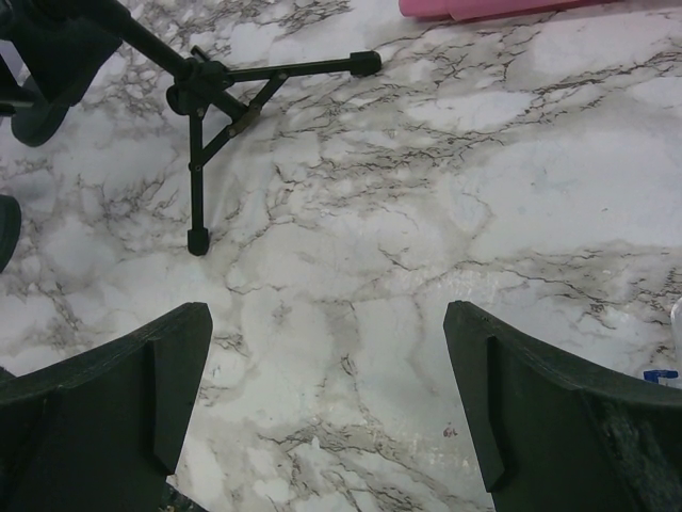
Going to the marble seen at (501,173) after the tripod seen at (203,79), would the gripper head left or right?
right

Suppose the tripod seen at (203,79) slid a tiny bit left within the picture. Would its on-screen distance from the marble seen at (501,173) grow?
yes

Trimming the picture strip by strip from its bottom, does the tripod seen at (203,79) survive longer than the marble seen at (501,173)?
yes

